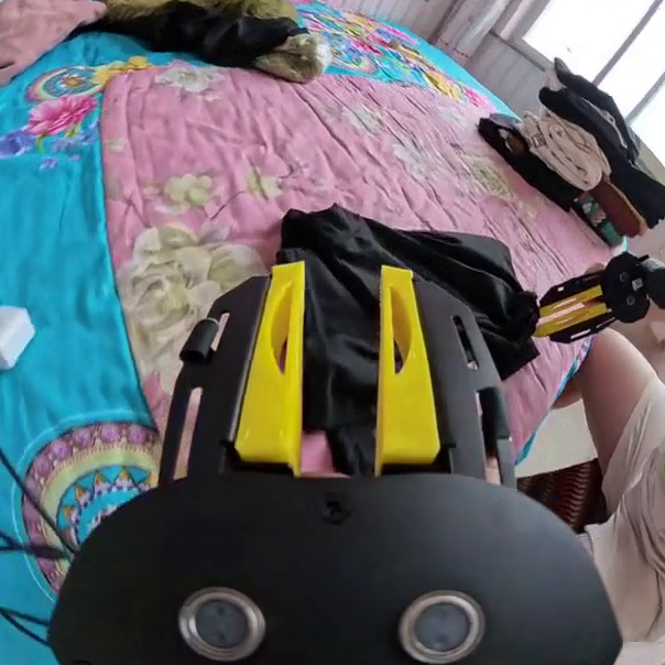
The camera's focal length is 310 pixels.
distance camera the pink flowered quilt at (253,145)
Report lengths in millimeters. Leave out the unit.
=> 393
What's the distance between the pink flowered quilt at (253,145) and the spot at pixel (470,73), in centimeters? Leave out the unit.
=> 240
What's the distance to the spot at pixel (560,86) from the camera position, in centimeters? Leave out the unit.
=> 55
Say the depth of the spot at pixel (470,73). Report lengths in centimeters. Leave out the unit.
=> 165
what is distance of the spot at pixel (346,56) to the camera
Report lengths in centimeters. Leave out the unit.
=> 71
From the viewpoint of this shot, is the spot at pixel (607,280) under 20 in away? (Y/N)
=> Y
